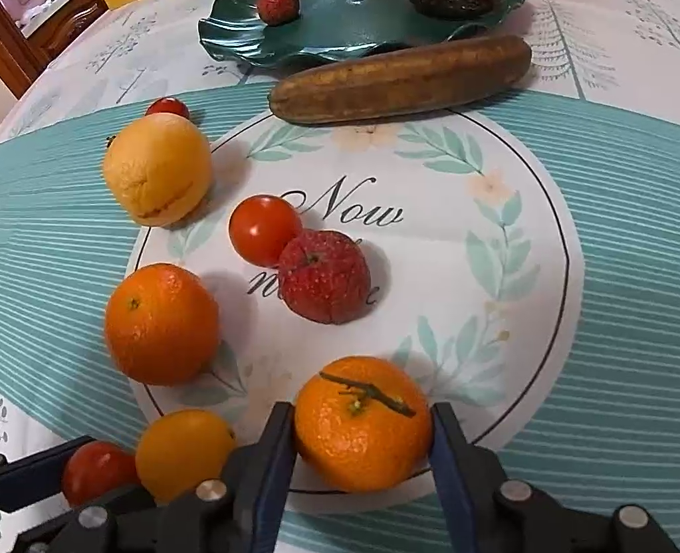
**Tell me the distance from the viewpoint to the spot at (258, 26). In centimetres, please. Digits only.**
27.0

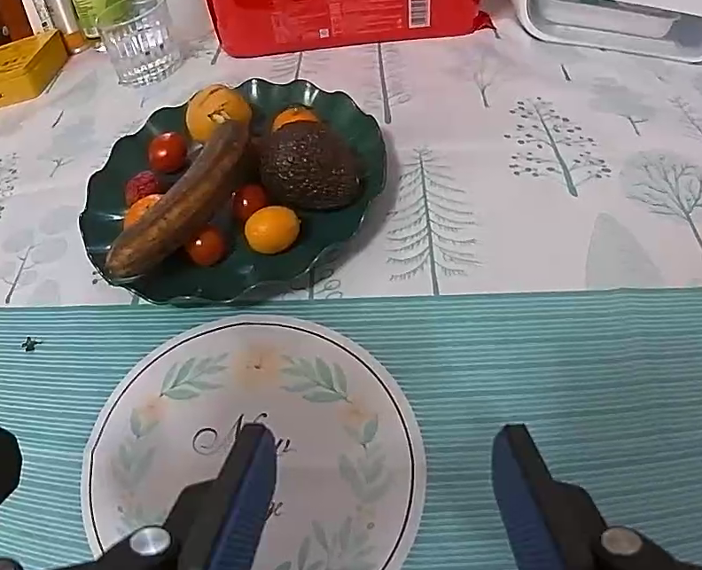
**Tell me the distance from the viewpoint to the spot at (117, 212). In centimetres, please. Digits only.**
40.0

